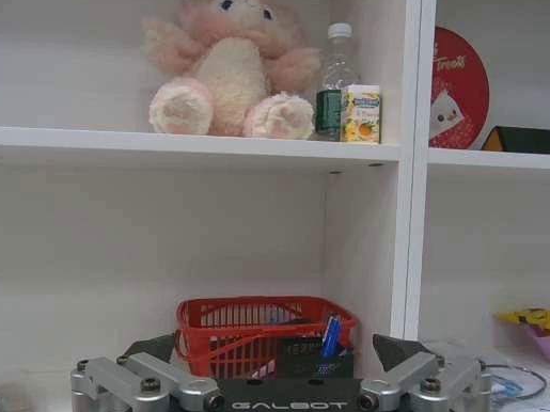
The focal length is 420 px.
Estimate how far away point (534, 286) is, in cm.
83.4
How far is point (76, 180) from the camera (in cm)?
64.6
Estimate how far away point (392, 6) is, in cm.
50.5
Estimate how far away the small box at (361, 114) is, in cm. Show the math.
Actual span: about 4.8 cm
Edge pixels: (341, 114), (379, 114)
Span in pixels = 379 - 341 = 38 px
Depth = focal length * actual span / span in pixels = 420 * 4.8 / 38 = 53.1 cm
